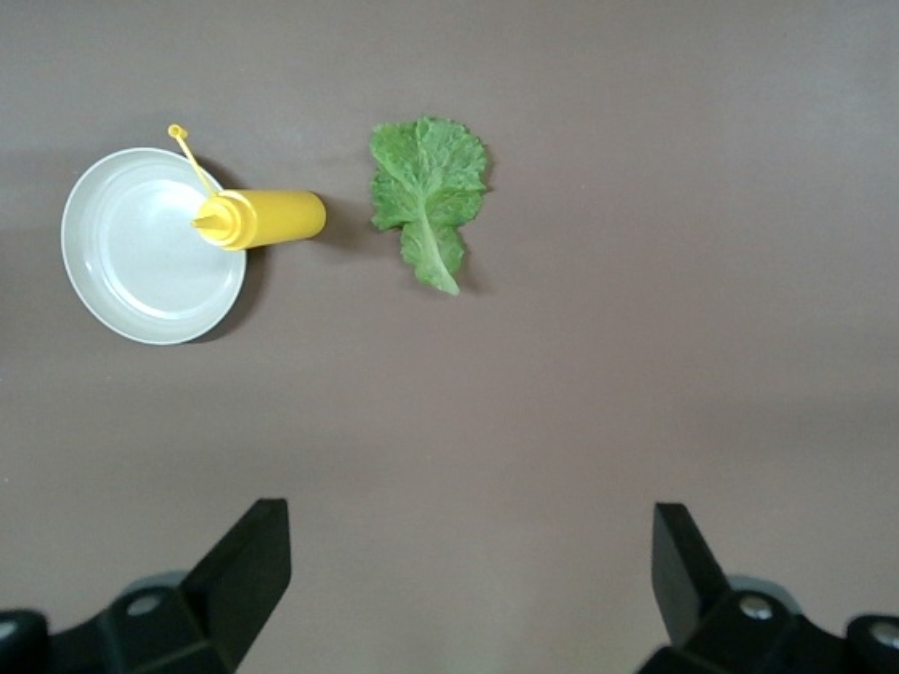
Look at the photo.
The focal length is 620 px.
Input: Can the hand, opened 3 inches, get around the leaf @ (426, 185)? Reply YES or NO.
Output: NO
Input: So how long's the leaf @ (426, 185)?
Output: 6.2 inches
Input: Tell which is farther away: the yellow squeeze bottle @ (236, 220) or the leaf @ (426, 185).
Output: The leaf
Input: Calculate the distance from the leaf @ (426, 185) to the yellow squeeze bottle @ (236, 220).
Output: 6.9 inches
